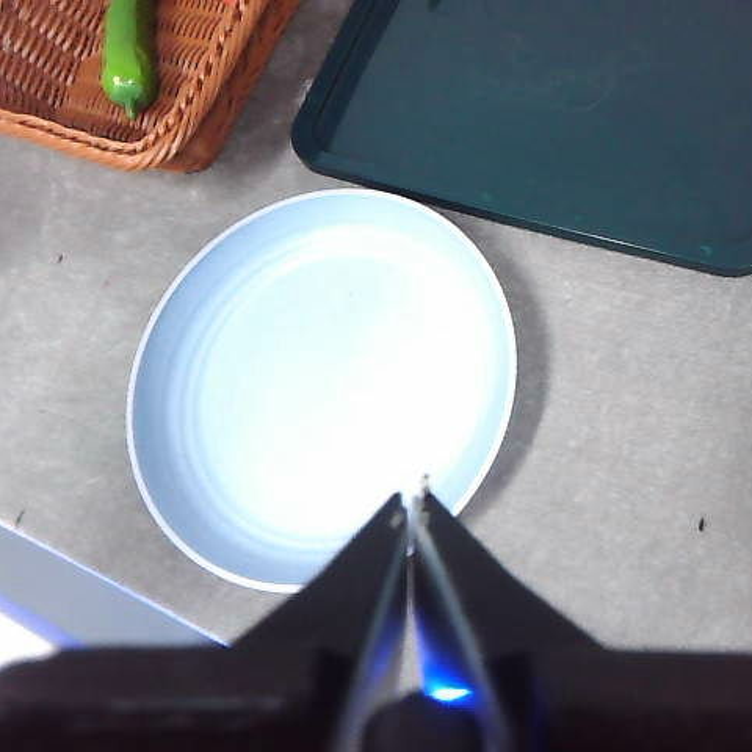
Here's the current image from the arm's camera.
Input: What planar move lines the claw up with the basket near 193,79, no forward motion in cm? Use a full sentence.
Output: The offset is 11.0 cm to the left and 8.1 cm up.
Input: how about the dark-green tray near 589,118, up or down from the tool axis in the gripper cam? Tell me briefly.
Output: Up, toward the dark-green tray near 589,118.
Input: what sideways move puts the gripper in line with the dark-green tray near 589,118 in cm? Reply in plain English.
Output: 8.8 cm to the right to line up with the dark-green tray near 589,118.
